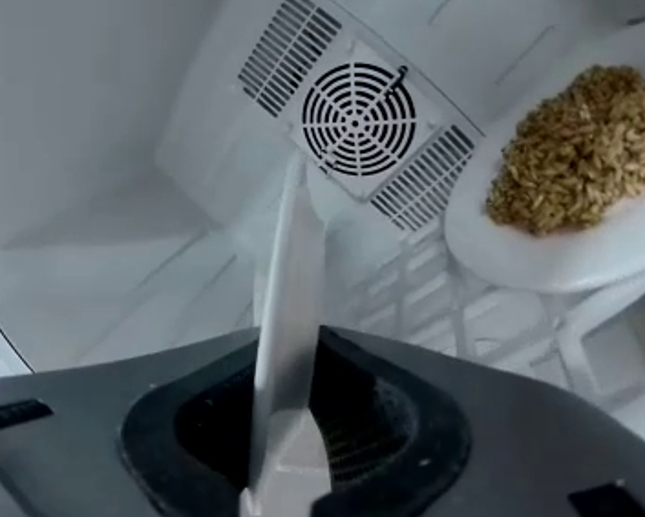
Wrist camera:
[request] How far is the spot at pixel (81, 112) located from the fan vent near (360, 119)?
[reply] 183 millimetres
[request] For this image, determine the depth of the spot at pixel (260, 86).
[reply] 178 millimetres
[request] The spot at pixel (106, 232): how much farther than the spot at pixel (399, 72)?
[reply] 42 millimetres
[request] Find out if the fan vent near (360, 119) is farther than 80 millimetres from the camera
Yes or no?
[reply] yes
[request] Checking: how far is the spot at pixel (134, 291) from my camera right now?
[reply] 189 millimetres
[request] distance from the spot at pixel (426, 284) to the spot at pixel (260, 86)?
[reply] 208 millimetres
